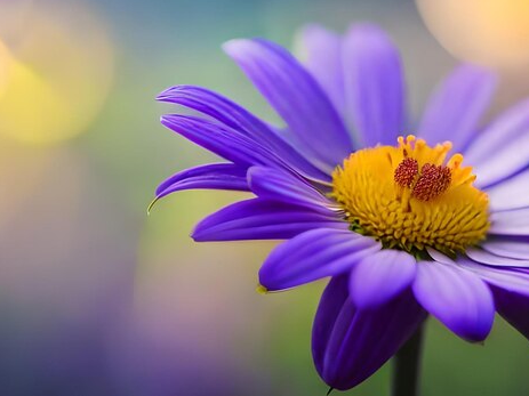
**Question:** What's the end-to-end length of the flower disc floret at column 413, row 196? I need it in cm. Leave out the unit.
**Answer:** 1.6

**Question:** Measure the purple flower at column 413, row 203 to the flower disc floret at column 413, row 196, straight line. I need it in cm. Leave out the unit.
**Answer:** 0.1

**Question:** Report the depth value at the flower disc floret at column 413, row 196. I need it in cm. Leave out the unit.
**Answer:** 10.6

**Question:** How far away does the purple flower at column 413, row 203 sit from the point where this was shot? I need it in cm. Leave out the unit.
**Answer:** 10.5

